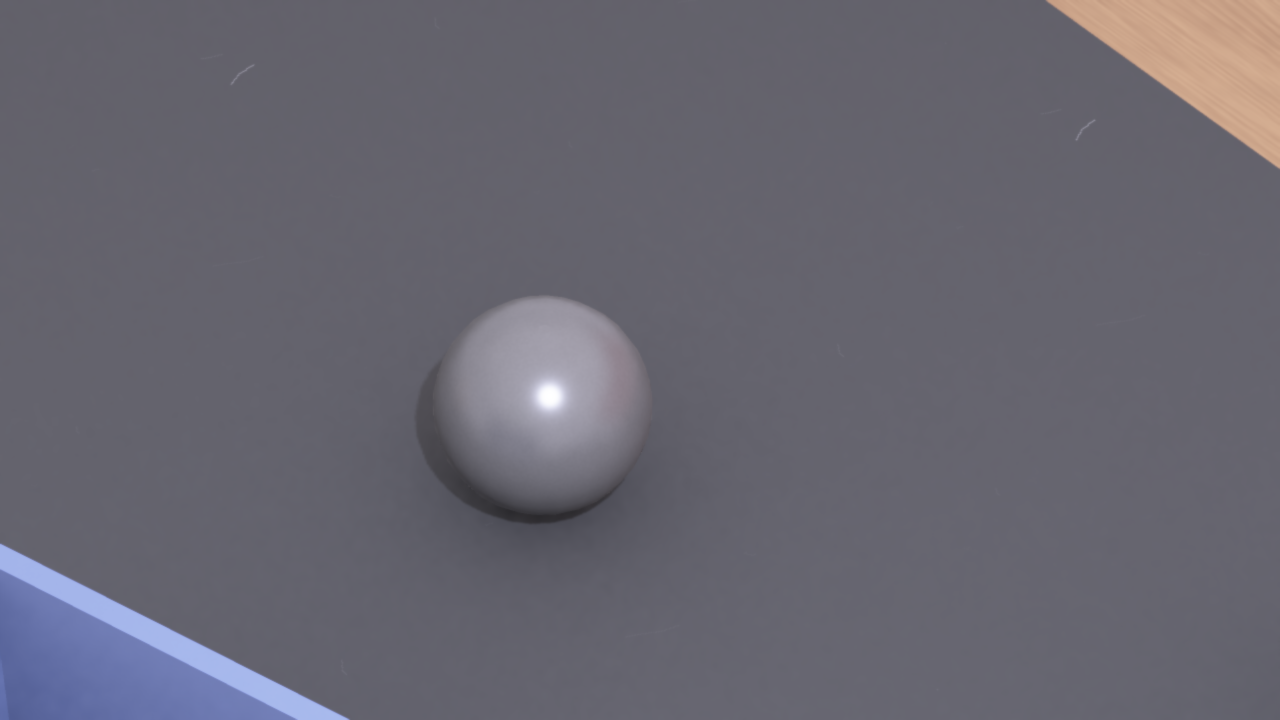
Operator: How far does the point at x=230, y=215 lie from the point of view of this shot? Tell me briefly.
Robot: I'd say 1.120m.
Operator: Please report the distance between the lens and the point at x=575, y=490. Tell me briefly.
Robot: Maybe 1.019m.
Operator: Tell me how far into the scene the point at x=193, y=662 sits, measured from the camera. Tell me briefly.
Robot: 0.903m.
Operator: how far away is the point at x=479, y=478 from the camera in this shot
Tell me briefly.
Robot: I'd say 1.021m.
Operator: Please determine how far apart the point at x=193, y=662 and the point at x=575, y=490 are. Tell me briefly.
Robot: They're about 0.147m apart.
Operator: Am I right that the point at x=10, y=589 is closer to the camera than the point at x=637, y=244, or not?
Robot: Yes.
Operator: Distance of the point at x=509, y=322 from the lens? Tell me briefly.
Robot: Close to 1.018m.
